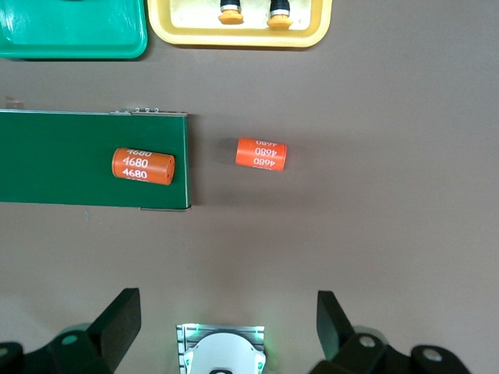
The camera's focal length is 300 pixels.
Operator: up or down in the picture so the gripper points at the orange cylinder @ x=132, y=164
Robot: up
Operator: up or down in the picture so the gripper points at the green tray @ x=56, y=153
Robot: up
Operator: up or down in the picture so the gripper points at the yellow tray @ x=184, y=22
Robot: up
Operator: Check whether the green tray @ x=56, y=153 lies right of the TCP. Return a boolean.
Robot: false
